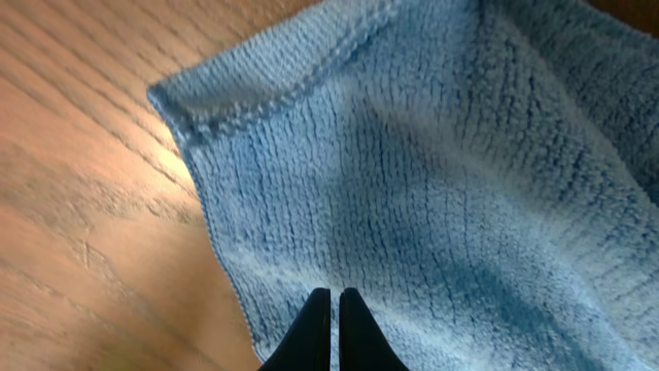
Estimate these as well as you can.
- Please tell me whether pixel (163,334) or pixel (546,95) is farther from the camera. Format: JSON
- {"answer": "pixel (163,334)"}
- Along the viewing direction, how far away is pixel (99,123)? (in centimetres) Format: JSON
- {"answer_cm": 11.7}
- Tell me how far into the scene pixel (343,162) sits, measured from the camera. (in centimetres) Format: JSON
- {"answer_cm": 12.0}
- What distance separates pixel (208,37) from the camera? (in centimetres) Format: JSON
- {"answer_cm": 10.6}
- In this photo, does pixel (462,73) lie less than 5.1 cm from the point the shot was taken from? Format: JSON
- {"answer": false}
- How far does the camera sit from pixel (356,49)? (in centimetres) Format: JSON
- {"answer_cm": 10.4}
